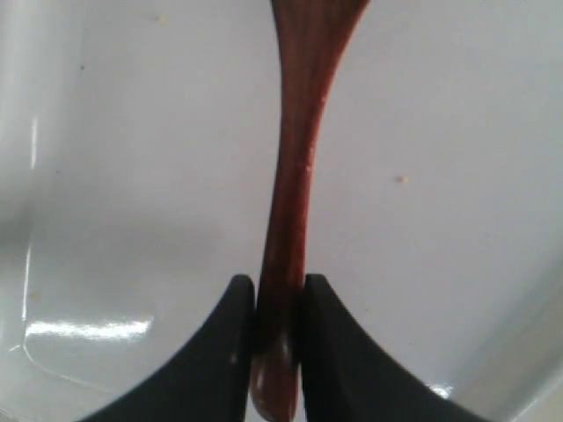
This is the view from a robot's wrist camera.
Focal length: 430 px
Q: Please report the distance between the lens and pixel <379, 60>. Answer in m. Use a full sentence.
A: Measured from the camera, pixel <379, 60> is 0.117m away.
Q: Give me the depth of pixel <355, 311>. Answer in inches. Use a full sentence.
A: Pixel <355, 311> has a depth from the camera of 6.0in.
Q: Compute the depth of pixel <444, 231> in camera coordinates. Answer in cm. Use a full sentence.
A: The range from the camera to pixel <444, 231> is 13.7cm.
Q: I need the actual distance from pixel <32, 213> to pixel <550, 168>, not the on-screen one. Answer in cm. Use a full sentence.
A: Pixel <32, 213> and pixel <550, 168> are 16.0cm apart.
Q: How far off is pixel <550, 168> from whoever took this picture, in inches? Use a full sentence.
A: The distance from the camera to pixel <550, 168> is 5.0in.
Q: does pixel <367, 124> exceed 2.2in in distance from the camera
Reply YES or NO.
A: YES.
